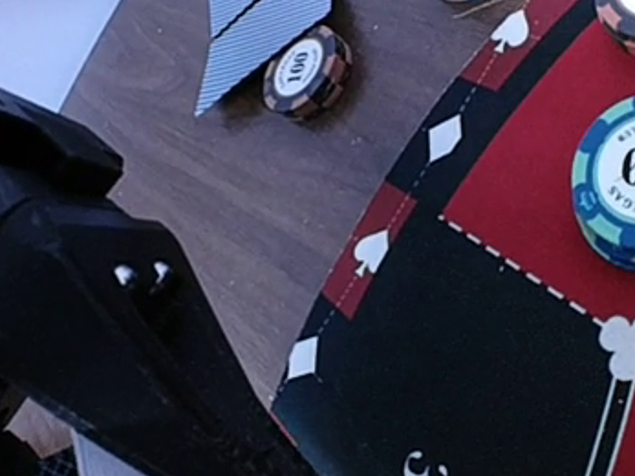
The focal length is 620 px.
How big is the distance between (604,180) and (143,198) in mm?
237

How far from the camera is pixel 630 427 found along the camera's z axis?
12.6cm

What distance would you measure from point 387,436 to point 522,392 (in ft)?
0.14

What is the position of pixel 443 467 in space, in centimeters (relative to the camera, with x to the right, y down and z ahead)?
(3.3, 6.1, 15.5)

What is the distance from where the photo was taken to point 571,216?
0.501 feet

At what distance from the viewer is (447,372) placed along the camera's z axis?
16.4cm

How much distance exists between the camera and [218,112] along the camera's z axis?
29.1cm

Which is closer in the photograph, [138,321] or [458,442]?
[138,321]

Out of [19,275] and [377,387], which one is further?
[377,387]

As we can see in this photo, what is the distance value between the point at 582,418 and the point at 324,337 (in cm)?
8.8

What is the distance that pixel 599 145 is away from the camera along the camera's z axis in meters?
0.14

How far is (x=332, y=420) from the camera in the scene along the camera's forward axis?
18.5cm

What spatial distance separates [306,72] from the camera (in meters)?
0.24

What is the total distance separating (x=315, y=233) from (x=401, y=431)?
0.08m

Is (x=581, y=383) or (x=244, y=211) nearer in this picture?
(x=581, y=383)

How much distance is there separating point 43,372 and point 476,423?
112 millimetres

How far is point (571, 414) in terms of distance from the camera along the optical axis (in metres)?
0.14

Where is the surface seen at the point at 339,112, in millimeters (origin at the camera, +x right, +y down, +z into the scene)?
(8, -47, 232)

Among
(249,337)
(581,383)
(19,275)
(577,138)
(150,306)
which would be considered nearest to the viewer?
(19,275)

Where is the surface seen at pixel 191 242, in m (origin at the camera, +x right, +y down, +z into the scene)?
(-0.055, 0.002, 0.270)

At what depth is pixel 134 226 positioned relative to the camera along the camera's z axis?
11.0 centimetres

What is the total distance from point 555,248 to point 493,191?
2.7 centimetres

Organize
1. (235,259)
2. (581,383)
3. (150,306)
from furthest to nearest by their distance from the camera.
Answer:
(235,259)
(581,383)
(150,306)
